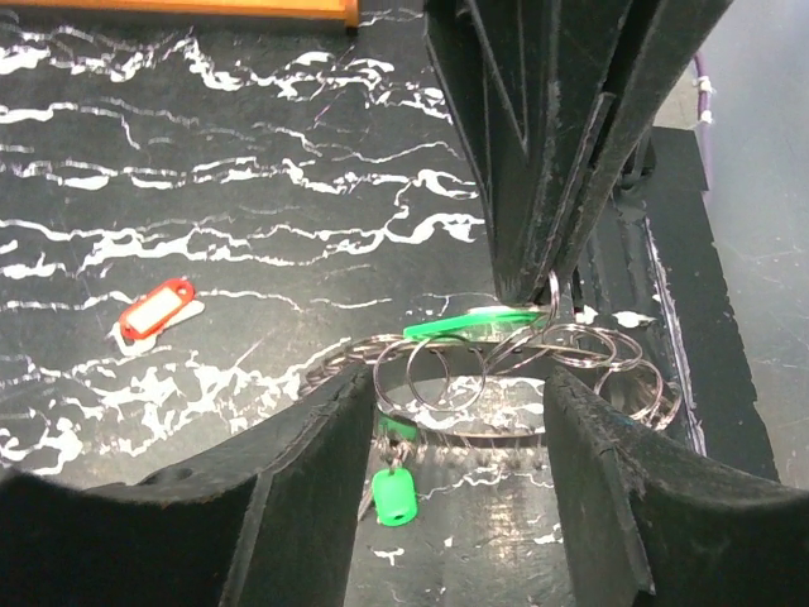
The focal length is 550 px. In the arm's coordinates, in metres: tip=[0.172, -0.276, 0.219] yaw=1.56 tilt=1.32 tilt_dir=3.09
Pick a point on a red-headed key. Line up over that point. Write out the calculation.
Red-headed key: at (142, 321)
Spot straight below the gripper: (411, 475)
Gap right in the image ~ -0.171 m
Gap up in the image ~ 0.088 m
Image right, in the arm's axes = (cos(yaw), sin(yaw)) = (cos(1.56), sin(1.56)) = (0.011, 1.000)
Image up, in the arm's axes = (-sin(yaw), cos(yaw)) = (-1.000, 0.011)
Move = gap right * image right + gap up * image up = -0.171 * (0.011, 1.000) + 0.088 * (-1.000, 0.011) = (-0.090, -0.170) m
Goal = tip + move = (0.172, -0.276) + (-0.090, -0.170) = (0.082, -0.446) m
Length of the move = sqrt((-0.090)**2 + (-0.170)**2) = 0.192 m
Already lined up (within 0.02 m)? 0.192 >= 0.02, so no
